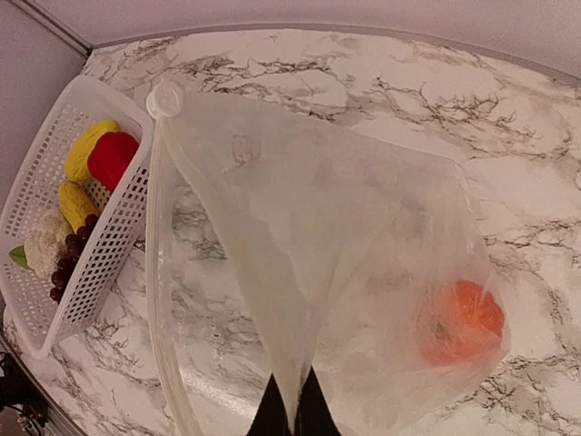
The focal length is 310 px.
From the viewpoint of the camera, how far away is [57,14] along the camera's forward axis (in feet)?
1.57

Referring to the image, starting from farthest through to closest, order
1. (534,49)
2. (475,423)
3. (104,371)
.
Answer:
(104,371), (534,49), (475,423)

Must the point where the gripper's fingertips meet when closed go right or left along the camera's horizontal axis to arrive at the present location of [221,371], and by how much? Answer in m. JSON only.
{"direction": "left", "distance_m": 0.071}

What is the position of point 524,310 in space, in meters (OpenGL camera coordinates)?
(0.240, -0.094, -0.237)

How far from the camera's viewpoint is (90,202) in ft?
1.35

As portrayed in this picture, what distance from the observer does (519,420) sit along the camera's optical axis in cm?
21.0

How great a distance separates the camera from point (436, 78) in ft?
1.03

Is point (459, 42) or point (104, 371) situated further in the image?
point (104, 371)

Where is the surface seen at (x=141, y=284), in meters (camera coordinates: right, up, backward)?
(-0.187, -0.091, -0.377)

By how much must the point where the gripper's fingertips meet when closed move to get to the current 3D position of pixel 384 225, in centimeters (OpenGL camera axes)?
(10.0, 4.2, -20.8)

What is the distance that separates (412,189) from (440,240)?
0.192 ft

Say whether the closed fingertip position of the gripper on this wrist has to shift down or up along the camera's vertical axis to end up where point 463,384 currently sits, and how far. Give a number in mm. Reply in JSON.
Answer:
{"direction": "down", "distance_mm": 119}

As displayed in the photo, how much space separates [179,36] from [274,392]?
1.845 feet

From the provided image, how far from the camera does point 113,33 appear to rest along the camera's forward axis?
540 millimetres

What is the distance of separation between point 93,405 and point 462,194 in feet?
1.92

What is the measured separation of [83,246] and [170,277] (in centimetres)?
12.3

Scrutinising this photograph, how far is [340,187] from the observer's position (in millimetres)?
321

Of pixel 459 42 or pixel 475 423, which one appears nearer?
pixel 475 423

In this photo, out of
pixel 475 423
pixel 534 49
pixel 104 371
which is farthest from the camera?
pixel 104 371

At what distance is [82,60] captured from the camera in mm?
613

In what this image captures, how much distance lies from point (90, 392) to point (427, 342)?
484mm

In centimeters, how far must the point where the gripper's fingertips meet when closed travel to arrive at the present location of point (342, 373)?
23.4

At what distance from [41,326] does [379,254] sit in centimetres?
43.9

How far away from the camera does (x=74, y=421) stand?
0.38m

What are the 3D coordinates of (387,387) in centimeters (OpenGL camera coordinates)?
(10.7, -17.7, -27.8)

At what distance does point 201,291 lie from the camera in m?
0.35

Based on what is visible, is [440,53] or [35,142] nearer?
[440,53]
